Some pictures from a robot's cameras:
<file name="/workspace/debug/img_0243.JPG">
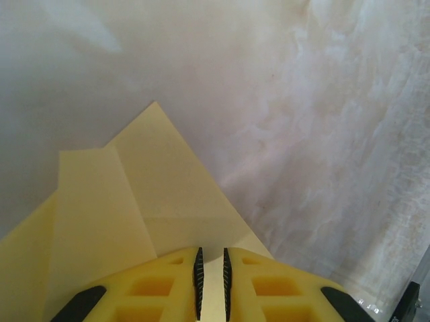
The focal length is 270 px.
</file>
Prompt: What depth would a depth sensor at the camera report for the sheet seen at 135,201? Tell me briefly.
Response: The sheet seen at 135,201 sits about 7.5 cm away.

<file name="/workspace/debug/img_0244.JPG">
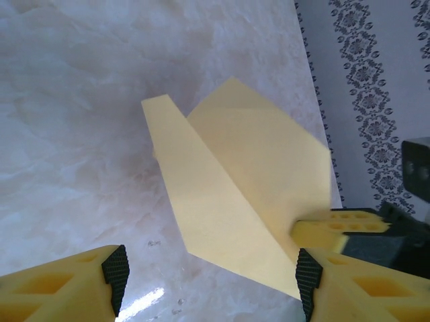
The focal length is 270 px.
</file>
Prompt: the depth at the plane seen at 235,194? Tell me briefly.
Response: I'd estimate 17.3 cm.

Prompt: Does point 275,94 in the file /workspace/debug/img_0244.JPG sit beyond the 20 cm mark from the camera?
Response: Yes.

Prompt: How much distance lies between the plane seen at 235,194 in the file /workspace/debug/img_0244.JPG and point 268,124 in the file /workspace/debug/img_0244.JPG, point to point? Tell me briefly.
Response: Just about 6.0 cm.

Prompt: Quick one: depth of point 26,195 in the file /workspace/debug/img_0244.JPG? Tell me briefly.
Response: It's about 20.1 cm away.

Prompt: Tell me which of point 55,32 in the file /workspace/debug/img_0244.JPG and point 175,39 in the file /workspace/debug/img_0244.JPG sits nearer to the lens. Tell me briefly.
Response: Should be point 55,32 in the file /workspace/debug/img_0244.JPG.

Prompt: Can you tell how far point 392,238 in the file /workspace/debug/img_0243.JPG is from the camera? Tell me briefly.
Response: Approximately 26.6 cm.

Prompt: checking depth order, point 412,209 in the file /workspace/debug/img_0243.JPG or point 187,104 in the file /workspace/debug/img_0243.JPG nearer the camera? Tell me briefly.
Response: Pretty sure it's point 187,104 in the file /workspace/debug/img_0243.JPG.

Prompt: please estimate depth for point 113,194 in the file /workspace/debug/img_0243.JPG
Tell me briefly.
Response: Estimated at 7.1 cm.

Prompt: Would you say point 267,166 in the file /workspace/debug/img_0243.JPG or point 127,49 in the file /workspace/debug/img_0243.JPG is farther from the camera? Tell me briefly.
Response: Point 267,166 in the file /workspace/debug/img_0243.JPG, I'd say.

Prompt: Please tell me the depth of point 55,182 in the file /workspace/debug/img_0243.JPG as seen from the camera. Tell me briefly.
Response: Around 6.1 cm.

